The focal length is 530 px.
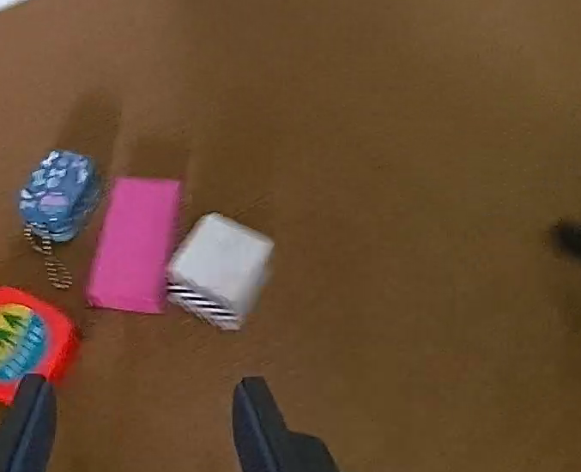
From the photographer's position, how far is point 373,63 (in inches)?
11.71

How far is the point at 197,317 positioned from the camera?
0.667ft

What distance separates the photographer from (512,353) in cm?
21.5

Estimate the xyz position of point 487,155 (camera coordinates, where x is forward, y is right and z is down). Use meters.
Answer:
(0.271, 0.109, -0.043)

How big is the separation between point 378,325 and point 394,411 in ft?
0.117

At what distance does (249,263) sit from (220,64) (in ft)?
0.454

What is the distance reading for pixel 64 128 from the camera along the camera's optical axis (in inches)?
9.72

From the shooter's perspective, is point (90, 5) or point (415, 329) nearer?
point (415, 329)

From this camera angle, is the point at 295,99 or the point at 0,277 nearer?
the point at 0,277

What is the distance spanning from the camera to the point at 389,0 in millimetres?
339

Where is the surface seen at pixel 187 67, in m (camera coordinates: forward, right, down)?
(0.278, -0.054, -0.094)

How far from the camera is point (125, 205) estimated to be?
21.0 centimetres

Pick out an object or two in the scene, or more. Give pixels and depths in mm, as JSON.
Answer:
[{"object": "red block", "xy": [15, 333], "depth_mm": 175}, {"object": "brown table", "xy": [366, 101], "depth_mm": 279}]

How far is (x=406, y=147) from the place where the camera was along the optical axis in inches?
10.45

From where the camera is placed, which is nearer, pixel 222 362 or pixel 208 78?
pixel 222 362

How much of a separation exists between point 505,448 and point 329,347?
0.088 metres

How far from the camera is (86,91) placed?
0.262 metres

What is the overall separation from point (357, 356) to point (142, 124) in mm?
152
